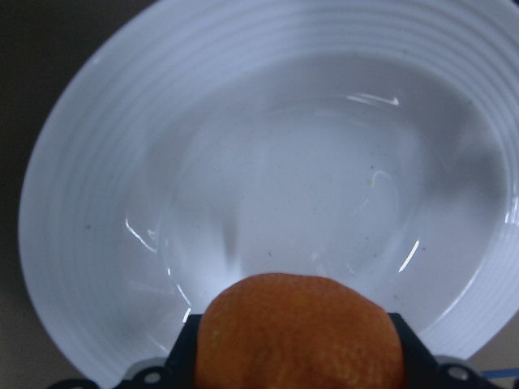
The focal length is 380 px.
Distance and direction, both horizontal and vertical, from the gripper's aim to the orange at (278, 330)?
7 mm left, then 23 mm up

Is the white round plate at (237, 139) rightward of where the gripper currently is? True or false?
false

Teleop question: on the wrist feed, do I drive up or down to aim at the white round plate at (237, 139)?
up

